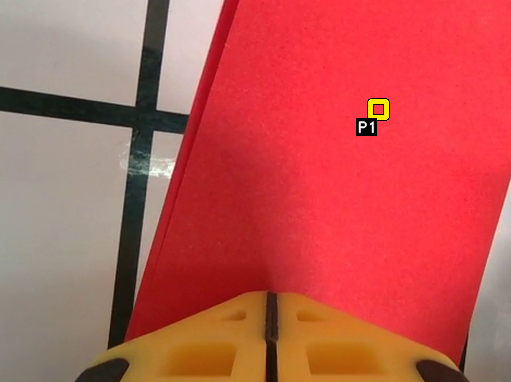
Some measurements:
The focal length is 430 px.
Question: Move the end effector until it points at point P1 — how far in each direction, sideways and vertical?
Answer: Right 2.5 cm, then up 3.6 cm.

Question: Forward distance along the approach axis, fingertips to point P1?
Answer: 2.9 cm.

